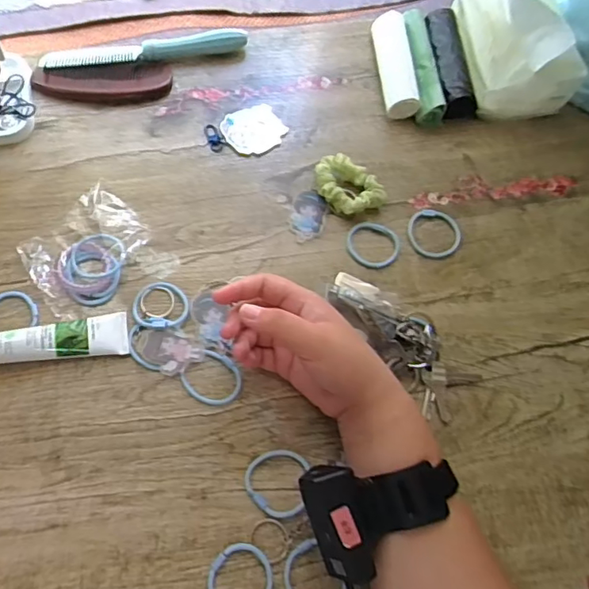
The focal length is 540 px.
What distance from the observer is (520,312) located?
51.4cm

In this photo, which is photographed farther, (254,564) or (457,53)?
(457,53)

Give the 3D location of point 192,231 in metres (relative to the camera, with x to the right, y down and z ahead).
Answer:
(-0.100, -0.062, 0.496)

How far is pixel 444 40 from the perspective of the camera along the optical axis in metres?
0.589

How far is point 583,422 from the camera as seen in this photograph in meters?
0.480

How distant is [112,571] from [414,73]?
53.5cm

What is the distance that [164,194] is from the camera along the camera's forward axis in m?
0.509

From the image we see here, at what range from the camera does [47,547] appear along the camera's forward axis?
383mm

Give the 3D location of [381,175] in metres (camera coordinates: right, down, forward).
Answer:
(0.082, -0.121, 0.549)

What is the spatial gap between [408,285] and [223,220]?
181mm

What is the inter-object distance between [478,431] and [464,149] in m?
0.284

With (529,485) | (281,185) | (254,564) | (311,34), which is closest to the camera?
(254,564)

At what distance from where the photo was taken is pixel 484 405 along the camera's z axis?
476 mm

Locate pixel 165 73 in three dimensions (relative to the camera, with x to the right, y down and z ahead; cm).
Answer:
(-14.3, -24.1, 55.5)

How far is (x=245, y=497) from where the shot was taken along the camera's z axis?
0.418m

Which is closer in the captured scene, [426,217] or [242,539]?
[242,539]

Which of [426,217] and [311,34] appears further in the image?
[311,34]

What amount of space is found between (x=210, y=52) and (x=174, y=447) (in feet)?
1.353

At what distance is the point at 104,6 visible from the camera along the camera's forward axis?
2.476ft

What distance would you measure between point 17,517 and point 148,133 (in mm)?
367

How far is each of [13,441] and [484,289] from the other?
1.395ft

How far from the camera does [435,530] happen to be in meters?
0.368

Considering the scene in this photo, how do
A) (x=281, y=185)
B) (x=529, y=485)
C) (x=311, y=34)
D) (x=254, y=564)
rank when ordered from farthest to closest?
1. (x=311, y=34)
2. (x=281, y=185)
3. (x=529, y=485)
4. (x=254, y=564)
